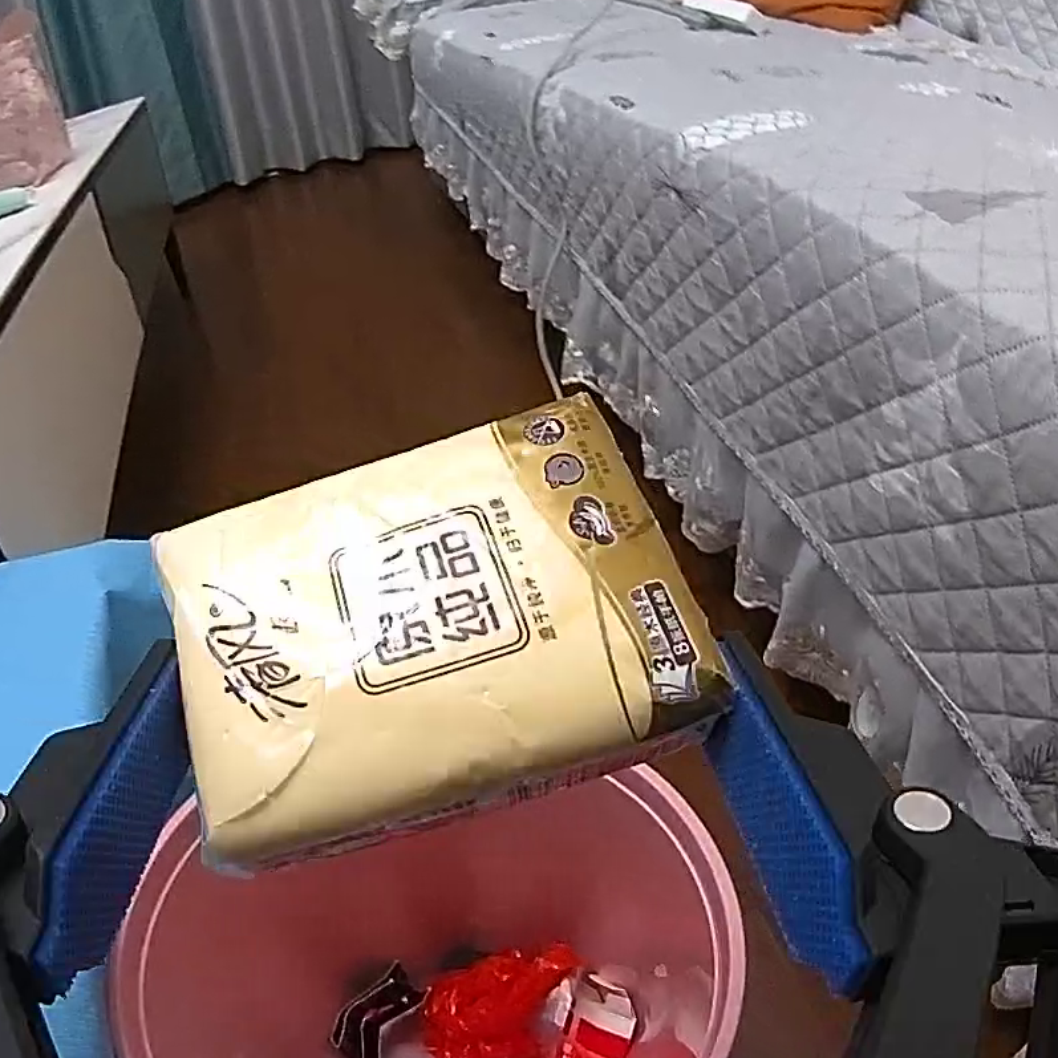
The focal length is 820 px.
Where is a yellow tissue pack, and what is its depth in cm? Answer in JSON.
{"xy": [465, 621], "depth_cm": 10.3}
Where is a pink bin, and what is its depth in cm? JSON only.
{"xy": [230, 975], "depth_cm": 33.1}
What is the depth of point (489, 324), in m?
1.263
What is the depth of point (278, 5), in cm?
190.2
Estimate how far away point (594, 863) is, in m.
0.361
